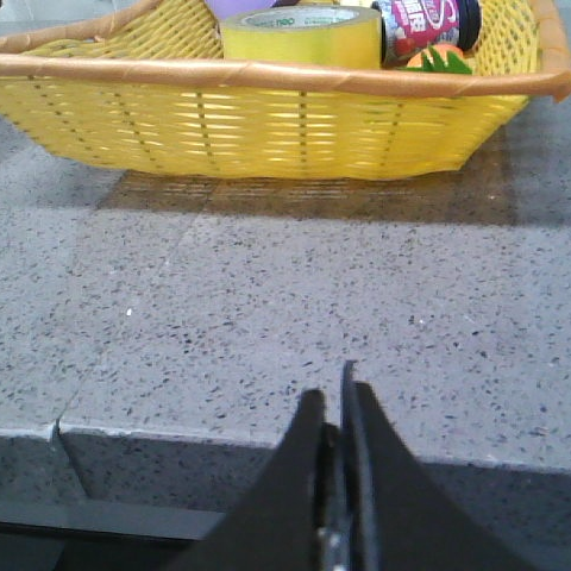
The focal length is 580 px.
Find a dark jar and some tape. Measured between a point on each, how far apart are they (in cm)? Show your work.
Dark jar: pixel (426, 24), depth ≈ 44.9 cm
Tape: pixel (301, 36), depth ≈ 36.4 cm
Gap across the image ≈ 10.1 cm
Depth gap = 44.9 - 36.4 = 8.5 cm
Distance = √(gap across the image² + depth gap²) = √(10.1² + 8.5²) = 13.2 cm
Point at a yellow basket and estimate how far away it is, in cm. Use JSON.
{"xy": [249, 113], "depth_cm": 26.5}
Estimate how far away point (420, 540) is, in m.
0.066
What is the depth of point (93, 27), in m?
0.399
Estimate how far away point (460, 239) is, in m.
0.270
